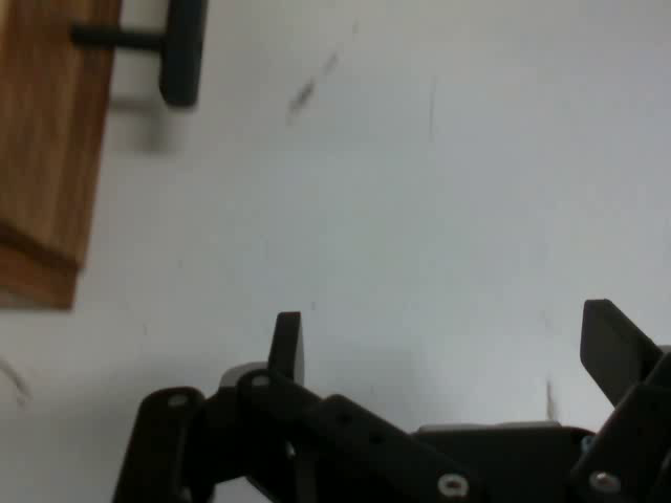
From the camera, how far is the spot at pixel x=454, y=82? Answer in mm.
347 millimeters

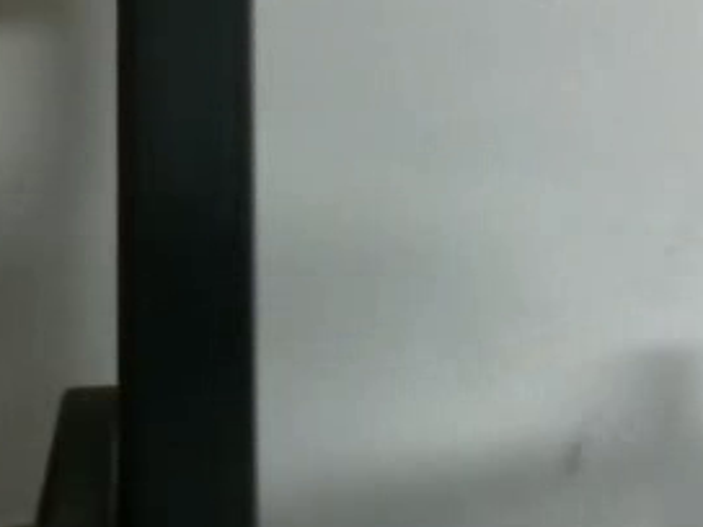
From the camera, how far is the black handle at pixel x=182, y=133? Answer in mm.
146 millimeters

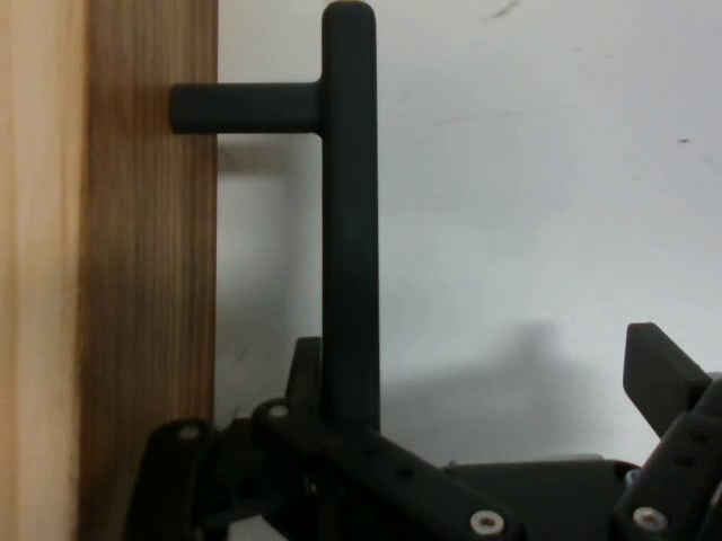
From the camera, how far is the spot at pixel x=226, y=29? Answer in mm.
250 millimeters

